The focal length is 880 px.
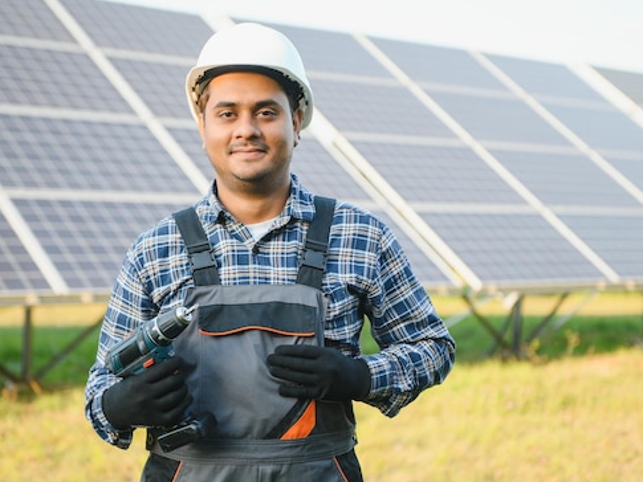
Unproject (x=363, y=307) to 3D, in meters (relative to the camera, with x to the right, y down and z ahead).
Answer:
(0.12, 0.18, 2.44)

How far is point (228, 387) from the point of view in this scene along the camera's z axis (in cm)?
217

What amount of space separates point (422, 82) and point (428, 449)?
263 inches

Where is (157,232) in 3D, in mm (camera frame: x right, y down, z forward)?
(-434, -23, 2325)

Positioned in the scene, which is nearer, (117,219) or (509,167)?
(117,219)

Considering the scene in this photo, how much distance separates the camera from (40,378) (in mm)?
7537

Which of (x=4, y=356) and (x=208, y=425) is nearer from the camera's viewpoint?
(x=208, y=425)

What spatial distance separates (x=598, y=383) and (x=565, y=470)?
272 cm

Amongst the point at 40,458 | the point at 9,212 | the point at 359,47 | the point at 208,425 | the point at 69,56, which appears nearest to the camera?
the point at 208,425

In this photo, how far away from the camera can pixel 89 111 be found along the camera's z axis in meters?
8.60

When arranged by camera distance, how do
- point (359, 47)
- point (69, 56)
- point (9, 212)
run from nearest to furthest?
point (9, 212), point (69, 56), point (359, 47)

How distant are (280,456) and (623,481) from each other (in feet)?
14.6

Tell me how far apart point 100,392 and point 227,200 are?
1.99 ft

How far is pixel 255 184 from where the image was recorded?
2.31m

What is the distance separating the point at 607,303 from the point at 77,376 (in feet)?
42.4

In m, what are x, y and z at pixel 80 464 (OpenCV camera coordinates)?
(-1.59, 1.47, 5.78)

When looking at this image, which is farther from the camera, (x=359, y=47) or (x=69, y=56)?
(x=359, y=47)

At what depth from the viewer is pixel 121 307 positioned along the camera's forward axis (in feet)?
7.66

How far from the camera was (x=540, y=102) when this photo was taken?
12842 mm

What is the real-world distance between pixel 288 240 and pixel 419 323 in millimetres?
454

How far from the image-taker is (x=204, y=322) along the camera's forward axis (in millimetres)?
2178

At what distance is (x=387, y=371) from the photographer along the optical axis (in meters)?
2.31

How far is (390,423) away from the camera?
23.0 ft
